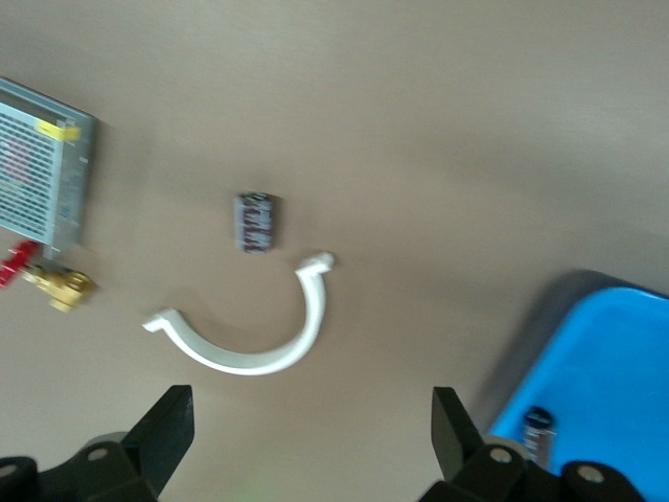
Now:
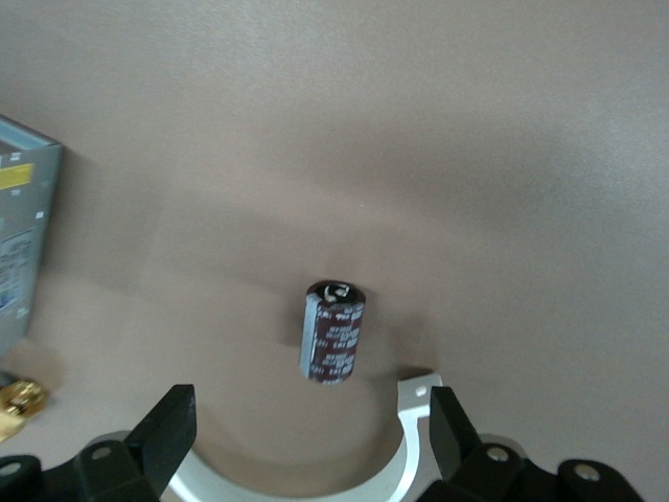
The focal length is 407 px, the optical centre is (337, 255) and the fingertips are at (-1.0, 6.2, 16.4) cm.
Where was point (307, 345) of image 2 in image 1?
[238, 228]
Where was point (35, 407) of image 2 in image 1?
[85, 288]
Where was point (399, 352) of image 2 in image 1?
[303, 239]
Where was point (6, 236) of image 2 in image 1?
[67, 171]
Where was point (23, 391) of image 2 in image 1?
[76, 278]
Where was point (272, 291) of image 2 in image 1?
[221, 202]
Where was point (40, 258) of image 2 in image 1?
[85, 191]
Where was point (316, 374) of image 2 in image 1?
[245, 246]
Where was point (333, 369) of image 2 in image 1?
[256, 243]
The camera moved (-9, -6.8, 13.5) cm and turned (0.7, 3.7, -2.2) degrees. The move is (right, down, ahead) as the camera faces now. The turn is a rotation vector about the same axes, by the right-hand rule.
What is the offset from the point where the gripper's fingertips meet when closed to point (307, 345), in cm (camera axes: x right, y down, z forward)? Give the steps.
In image 1: (238, 228)
Lens distortion: small
Corrected for the turn = (238, 228) rotated by (-0.7, -3.7, 2.2) degrees = (211, 228)
Shift in y = 228 - 345 = -117 px
Pixels from centre = 228 - 255 = -27 px
Depth = (focal length * move down - pixels from centre * move ahead) / shift = (407 * (-6.8) - (-27) * 13.5) / (-117) = (-2767.6 - (-364.5)) / (-117) = -2403.1 / (-117) = 20.5 cm
Right of the camera = (x - centre x) * depth / focal length = (307 - 337) * 20.5 / 407 = -1.5 cm
Down from the camera = (y - centre y) * depth / focal length = (345 - 255) * 20.5 / 407 = 4.5 cm
Offset = (right, down, depth) - fingertips = (-1.5, 4.5, 20.5) - (-1.0, 6.2, 16.4) = (-0.5, -1.7, 4.1) cm
Between the fingers? no
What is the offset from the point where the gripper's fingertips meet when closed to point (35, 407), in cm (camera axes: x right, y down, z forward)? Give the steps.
In image 1: (85, 288)
Lens distortion: small
Corrected for the turn = (85, 288) rotated by (-0.7, -3.7, 2.2) degrees = (46, 284)
Shift in y = 284 - 407 = -123 px
Pixels from centre = 284 - 255 = 29 px
Depth = (focal length * move down - pixels from centre * move ahead) / shift = (407 * (-6.8) - 29 * 13.5) / (-123) = (-2767.6 - 391.5) / (-123) = -3159.1 / (-123) = 25.7 cm
Right of the camera ~ -19.4 cm
Down from the camera ~ 9.7 cm
Offset = (right, down, depth) - fingertips = (-19.4, 9.7, 25.7) - (-1.0, 6.2, 16.4) = (-18.4, 3.5, 9.3) cm
Between the fingers? no
